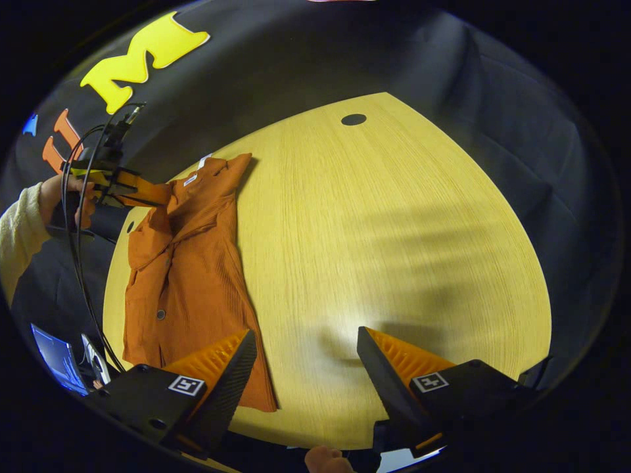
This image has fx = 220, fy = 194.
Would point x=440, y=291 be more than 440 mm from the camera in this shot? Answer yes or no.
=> no
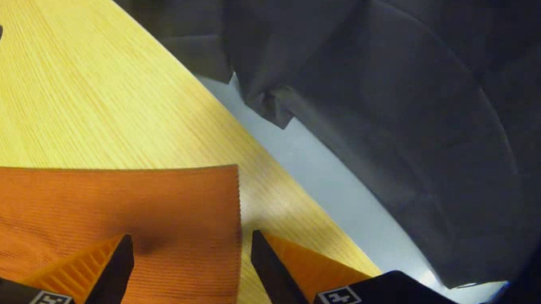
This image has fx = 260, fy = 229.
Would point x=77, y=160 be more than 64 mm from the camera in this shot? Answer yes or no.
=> yes
